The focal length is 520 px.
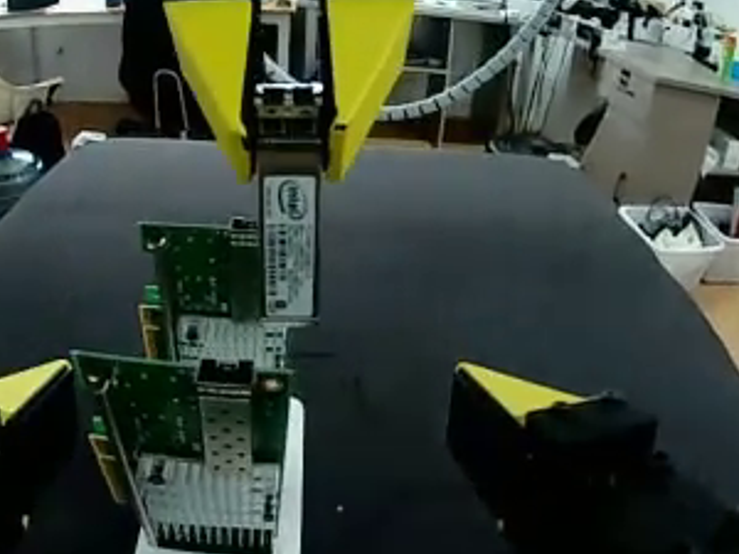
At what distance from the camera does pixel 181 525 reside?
0.614ft

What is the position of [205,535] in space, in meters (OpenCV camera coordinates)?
(-0.062, 0.113, 0.194)

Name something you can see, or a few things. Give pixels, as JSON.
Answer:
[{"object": "optical module", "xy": [291, 240]}]

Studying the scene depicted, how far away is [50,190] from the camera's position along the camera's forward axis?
49.0 centimetres

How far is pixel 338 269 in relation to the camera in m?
0.45

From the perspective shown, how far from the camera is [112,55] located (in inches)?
104.37

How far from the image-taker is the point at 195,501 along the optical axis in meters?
0.17

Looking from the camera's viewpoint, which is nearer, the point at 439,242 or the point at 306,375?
the point at 306,375

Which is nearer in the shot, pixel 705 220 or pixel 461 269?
pixel 461 269

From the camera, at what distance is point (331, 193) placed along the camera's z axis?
55.5cm

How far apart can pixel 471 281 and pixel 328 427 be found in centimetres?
19.8

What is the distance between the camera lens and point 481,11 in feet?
7.49

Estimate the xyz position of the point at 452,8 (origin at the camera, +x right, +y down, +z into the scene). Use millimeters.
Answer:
(450, -1264, 2256)

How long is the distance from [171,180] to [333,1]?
1.461ft

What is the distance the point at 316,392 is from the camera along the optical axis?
0.33m

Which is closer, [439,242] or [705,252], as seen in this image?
[439,242]

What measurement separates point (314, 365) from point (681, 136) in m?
1.97

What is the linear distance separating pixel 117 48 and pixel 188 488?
3.19m
